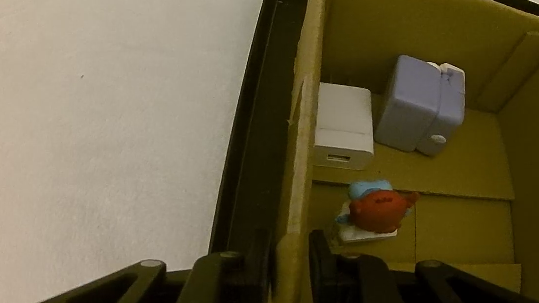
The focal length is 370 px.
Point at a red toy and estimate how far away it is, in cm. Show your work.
Location: (379, 212)
Endpoints: (349, 211), (407, 211)
Apparent size = 407 − 349 = 58 px
Real size ≈ 2.7 cm
Depth = focal length × real size ÷ apparent size = 370 × 2.7 ÷ 58 = 17.2 cm
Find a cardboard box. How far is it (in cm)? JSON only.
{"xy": [521, 203], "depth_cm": 20.7}
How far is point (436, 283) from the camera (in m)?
0.080
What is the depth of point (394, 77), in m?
0.202
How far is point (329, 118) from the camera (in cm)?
20.6
